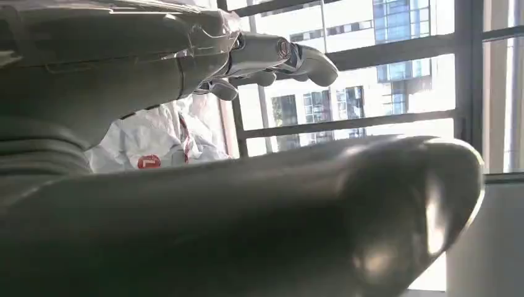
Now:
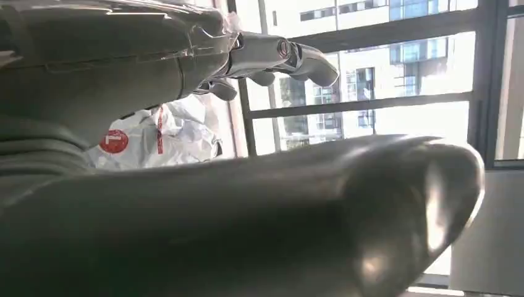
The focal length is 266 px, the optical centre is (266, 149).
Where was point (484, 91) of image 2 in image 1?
[467, 109]
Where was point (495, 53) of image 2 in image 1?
[474, 73]
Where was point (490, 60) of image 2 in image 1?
[470, 80]
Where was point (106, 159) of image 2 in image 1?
hidden
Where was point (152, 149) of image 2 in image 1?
hidden
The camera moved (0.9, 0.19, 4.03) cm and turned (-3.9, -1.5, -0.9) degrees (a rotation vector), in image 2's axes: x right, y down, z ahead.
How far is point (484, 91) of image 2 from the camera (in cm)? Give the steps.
In image 1: (467, 109)
Lens distortion: small
With the camera's turn undone = (467, 109) rotated by (3.9, 1.5, 0.9) degrees = (482, 93)
Parallax in x = 482 - 484 = -2 px, too small to triangulate
Estimated depth ≈ 206.2 cm
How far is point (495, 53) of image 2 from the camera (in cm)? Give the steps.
In image 1: (474, 73)
Lens distortion: small
With the camera's turn undone = (474, 73) rotated by (3.9, 1.5, 0.9) degrees = (492, 55)
Parallax in x = 492 - 495 = -3 px, too small to triangulate
Estimated depth ≈ 198.3 cm
